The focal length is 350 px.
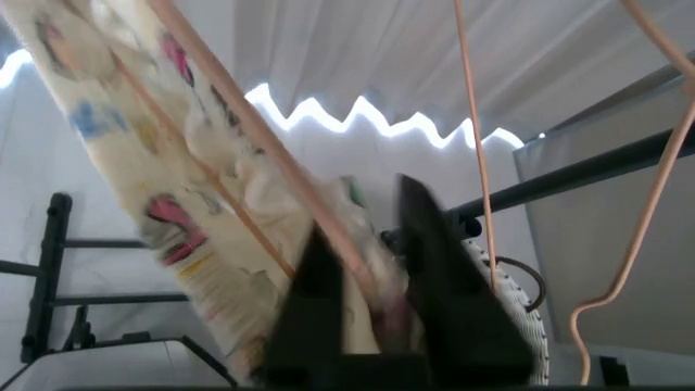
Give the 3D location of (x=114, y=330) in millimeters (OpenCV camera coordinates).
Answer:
(-581, 345, 868)

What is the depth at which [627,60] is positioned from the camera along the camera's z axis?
913mm

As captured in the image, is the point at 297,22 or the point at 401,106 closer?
the point at 297,22

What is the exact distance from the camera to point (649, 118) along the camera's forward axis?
1.06 m

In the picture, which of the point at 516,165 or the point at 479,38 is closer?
the point at 479,38

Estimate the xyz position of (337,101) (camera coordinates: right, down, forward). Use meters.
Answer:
(-0.027, -0.295, 1.122)

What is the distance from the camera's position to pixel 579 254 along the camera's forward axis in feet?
4.02

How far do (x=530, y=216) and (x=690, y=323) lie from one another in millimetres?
553

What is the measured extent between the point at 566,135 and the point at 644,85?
27.9cm

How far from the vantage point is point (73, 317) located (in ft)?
2.77

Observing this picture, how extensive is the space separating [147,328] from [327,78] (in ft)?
2.71

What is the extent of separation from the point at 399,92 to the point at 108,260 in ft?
3.09

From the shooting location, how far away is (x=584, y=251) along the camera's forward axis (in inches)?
47.72

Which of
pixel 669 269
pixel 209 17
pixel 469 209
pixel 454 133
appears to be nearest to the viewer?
pixel 469 209

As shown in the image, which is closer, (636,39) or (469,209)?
(469,209)

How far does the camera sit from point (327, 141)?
115.9 centimetres

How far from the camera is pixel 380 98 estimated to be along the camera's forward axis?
1118mm

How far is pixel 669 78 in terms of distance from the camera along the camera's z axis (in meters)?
1.02

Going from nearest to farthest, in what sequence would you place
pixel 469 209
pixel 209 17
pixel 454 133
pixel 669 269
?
pixel 469 209
pixel 209 17
pixel 669 269
pixel 454 133

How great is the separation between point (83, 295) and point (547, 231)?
1.51 meters

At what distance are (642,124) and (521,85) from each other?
1.354 feet

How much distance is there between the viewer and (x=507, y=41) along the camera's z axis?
0.86 metres

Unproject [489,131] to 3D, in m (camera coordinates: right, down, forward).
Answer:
(0.557, -0.240, 1.358)
